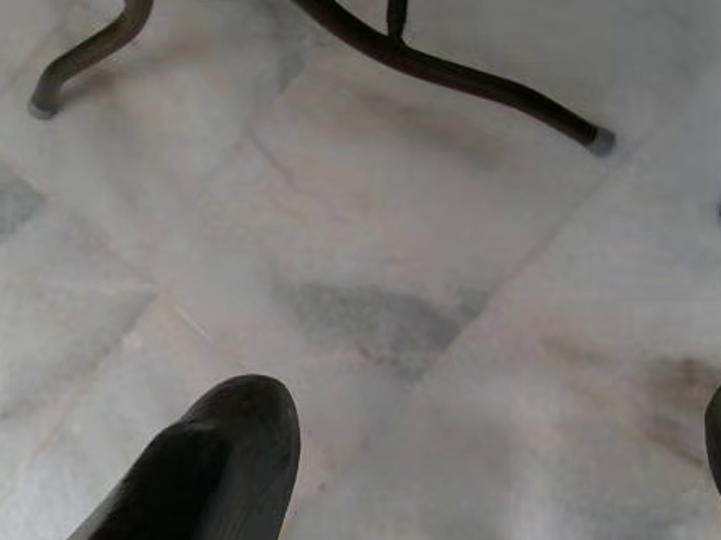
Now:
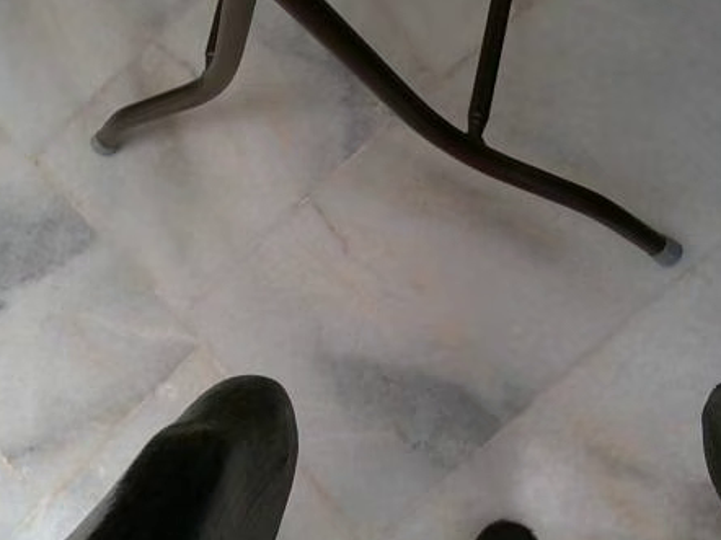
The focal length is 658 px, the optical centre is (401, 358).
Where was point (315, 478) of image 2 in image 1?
hidden
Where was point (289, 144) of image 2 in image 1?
[223, 86]
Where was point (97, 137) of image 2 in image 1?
[32, 101]
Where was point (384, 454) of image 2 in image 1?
[349, 373]
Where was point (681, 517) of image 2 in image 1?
[642, 395]
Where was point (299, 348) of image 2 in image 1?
[255, 282]
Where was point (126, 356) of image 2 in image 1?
[87, 313]
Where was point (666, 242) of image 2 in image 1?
[598, 131]
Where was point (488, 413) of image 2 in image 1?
[446, 320]
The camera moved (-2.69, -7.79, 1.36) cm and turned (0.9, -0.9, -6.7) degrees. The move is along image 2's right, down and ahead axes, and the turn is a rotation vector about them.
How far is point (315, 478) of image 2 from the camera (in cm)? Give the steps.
In image 1: hidden, so can't triangulate
Depth ≈ 67.5 cm
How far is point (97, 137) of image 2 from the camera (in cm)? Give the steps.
In image 1: (32, 101)
Lens distortion: small
Corrected for the turn = (32, 101) rotated by (-0.9, 0.9, 6.7) degrees = (79, 75)
Parallax in y = 75 − 137 = -62 px
Pixels from centre = 75 − 358 = -283 px
Depth = (focal length × move down − pixels from centre × move ahead) ÷ parallax = (658 × (-7.79) − (-283) × 1.36) ÷ (-62) = (-5125.82 − (-384.88)) ÷ (-62) = -4740.94 ÷ (-62) = 76.5 cm
